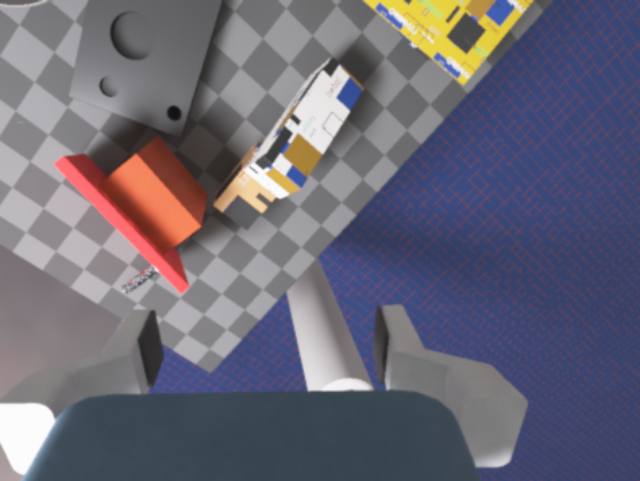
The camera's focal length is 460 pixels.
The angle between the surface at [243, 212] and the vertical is 90 degrees.
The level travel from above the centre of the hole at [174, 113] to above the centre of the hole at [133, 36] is 7.4 centimetres.
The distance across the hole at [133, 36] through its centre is 4.0 centimetres.
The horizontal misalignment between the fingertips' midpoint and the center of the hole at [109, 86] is 14.2 centimetres.
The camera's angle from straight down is 22 degrees.
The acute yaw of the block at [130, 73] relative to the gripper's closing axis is 67 degrees.
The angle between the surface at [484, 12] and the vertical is 76 degrees.
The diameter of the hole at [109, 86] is 1.8 centimetres.
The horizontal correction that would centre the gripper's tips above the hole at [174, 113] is 8.0 centimetres.
